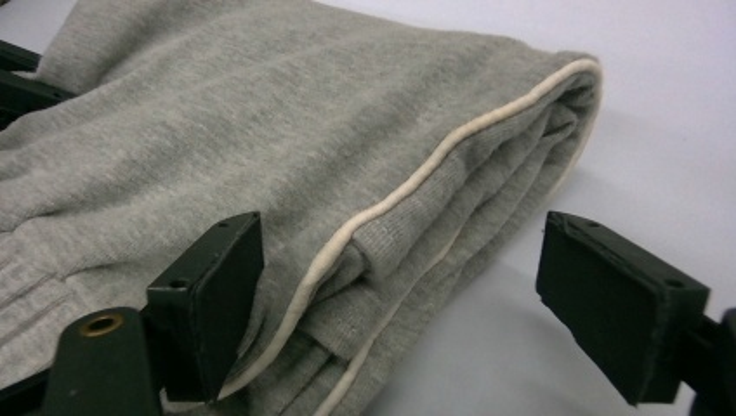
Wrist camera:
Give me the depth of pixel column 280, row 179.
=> about 90 mm
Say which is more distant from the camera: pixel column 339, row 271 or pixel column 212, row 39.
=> pixel column 212, row 39
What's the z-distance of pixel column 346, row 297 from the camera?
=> about 91 mm
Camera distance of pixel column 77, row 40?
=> about 155 mm
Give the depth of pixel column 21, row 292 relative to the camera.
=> about 90 mm
